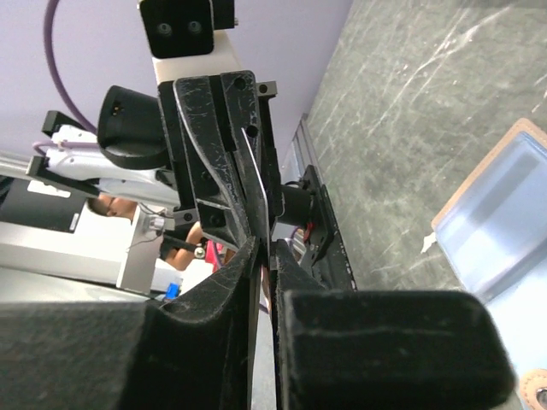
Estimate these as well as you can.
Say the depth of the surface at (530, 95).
221 mm
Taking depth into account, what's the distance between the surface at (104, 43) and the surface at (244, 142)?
599 mm
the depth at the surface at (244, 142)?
195 mm
